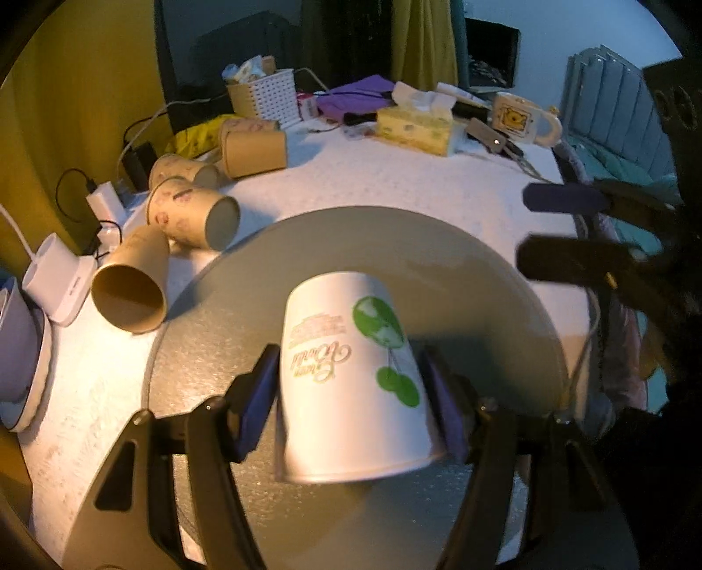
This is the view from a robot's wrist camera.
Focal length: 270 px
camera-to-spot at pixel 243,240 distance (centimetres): 24.3
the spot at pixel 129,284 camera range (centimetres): 18.9
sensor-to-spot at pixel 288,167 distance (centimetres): 33.4
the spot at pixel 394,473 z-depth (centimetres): 6.1
